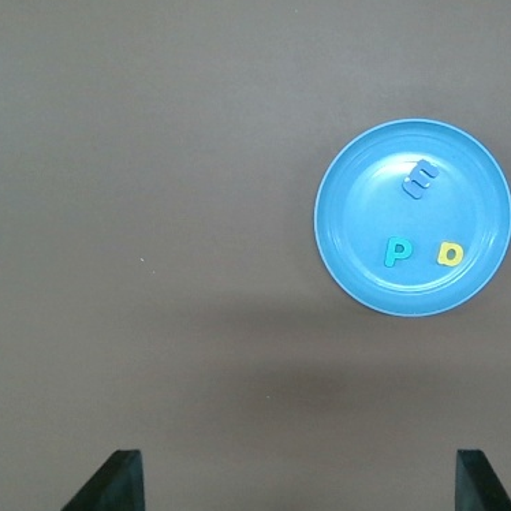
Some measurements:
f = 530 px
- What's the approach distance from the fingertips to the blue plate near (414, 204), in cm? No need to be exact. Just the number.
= 39
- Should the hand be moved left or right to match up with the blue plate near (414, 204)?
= right
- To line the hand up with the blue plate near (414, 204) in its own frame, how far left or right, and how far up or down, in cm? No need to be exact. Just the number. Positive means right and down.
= 9, -9
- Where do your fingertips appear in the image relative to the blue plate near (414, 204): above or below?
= below
